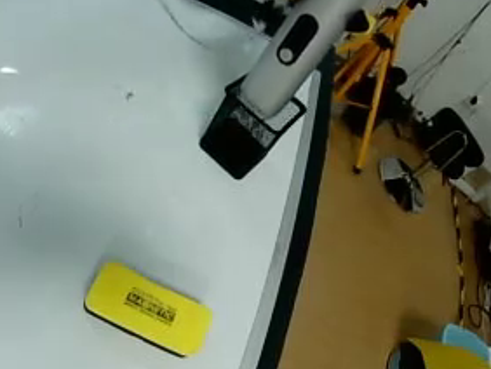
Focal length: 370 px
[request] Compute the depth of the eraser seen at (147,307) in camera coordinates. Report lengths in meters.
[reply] 0.307
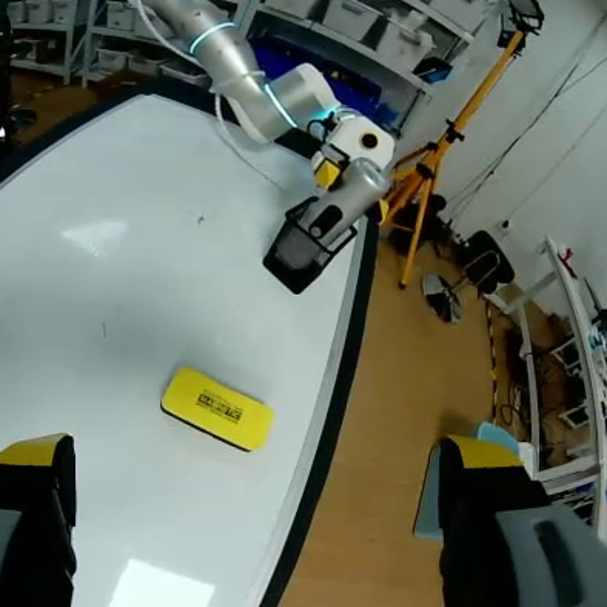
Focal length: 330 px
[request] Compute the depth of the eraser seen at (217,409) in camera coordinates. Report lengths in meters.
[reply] 0.306
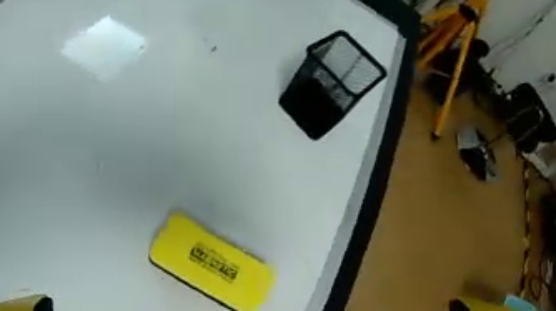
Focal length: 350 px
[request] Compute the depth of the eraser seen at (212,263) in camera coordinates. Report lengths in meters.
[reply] 0.297
